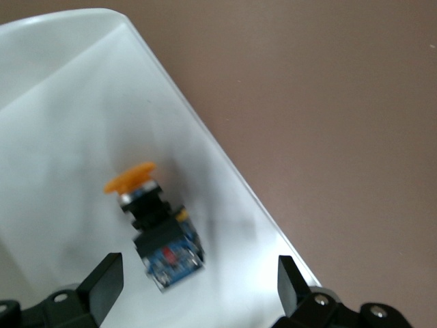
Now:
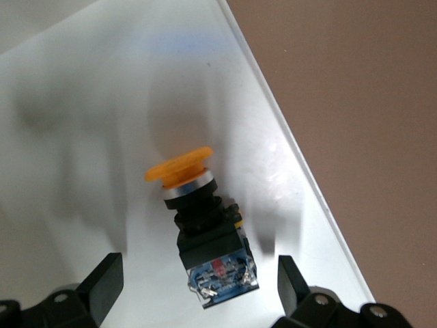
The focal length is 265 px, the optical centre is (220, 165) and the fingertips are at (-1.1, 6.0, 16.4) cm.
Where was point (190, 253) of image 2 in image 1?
[145, 246]
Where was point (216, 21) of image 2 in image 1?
[150, 69]
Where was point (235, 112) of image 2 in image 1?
[173, 133]
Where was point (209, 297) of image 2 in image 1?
[165, 282]
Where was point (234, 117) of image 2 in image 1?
[173, 138]
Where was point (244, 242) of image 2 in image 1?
[185, 232]
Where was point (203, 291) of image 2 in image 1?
[160, 277]
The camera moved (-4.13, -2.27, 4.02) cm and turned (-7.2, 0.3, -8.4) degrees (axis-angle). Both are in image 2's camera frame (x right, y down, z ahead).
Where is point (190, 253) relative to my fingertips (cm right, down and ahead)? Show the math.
In image 1: (145, 246)
Lens distortion: small
With the camera's turn undone = (145, 246) rotated by (7.2, -0.3, 8.4) degrees = (137, 199)
Parallax in y = 199 − 253 = -54 px
Pixels from centre = 199 − 165 = 34 px
Depth = (focal length × move down − pixels from centre × move ahead) ÷ parallax = (265 × (-2.27) − 34 × 4.02) ÷ (-54) = (-601.55 − 136.68) ÷ (-54) = -738.23 ÷ (-54) = 13.7 cm
Right of the camera = (x − centre x) × depth ÷ focal length = (190 − 220) × 13.7 ÷ 265 = -1.6 cm
Down from the camera = (y − centre y) × depth ÷ focal length = (253 − 165) × 13.7 ÷ 265 = 4.5 cm
Offset = (right, down, depth) − fingertips = (-1.6, 4.5, 13.7) − (-1.1, 6.0, 16.4) = (-0.5, -1.5, -2.7) cm
Is that point where the fingertips would close? maybe
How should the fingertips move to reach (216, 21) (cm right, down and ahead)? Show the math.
In image 1: (150, 69)
Lens distortion: small
With the camera's turn undone = (150, 69) rotated by (7.2, -0.3, 8.4) degrees = (163, 19)
Parallax in x = 163 − 216 = -53 px
Pixels from centre = 163 − 220 = -57 px
Depth = (focal length × move right − pixels from centre × move ahead) ÷ parallax = (265 × (-4.13) − (-57) × 4.02) ÷ (-53) = (-1094.45 − (-229.14)) ÷ (-53) = -865.31 ÷ (-53) = 16.3 cm
Right of the camera = (x − centre x) × depth ÷ focal length = (216 − 220) × 16.3 ÷ 265 = -0.2 cm
Down from the camera = (y − centre y) × depth ÷ focal length = (21 − 165) × 16.3 ÷ 265 = -8.9 cm
Offset = (right, down, depth) − fingertips = (-0.2, -8.9, 16.3) − (-1.1, 6.0, 16.4) = (0.9, -14.9, -0.1) cm
Is that point where the fingertips would close? no
